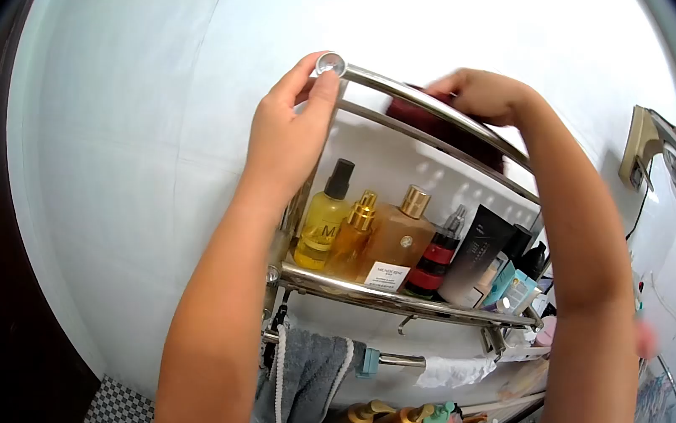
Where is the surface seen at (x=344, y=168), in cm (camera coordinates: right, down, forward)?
(0.7, -5.0, 29.9)

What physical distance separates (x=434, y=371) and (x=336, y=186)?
35.1 cm

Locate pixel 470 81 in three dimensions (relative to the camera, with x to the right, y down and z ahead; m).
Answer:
(0.132, -0.134, 0.212)

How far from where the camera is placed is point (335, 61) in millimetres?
179

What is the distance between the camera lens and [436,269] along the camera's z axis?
31.3 centimetres

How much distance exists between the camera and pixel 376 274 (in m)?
0.30

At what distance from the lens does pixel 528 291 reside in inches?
12.66

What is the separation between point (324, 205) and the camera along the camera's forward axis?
31.5 cm

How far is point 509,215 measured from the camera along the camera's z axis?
1.310ft

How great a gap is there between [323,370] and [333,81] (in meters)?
0.36

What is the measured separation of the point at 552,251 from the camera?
162 mm

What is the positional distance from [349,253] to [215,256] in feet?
0.56

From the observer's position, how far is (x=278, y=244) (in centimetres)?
29.9

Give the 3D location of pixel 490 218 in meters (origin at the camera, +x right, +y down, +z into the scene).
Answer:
(0.196, 0.007, 0.291)

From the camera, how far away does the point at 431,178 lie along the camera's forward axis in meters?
0.38
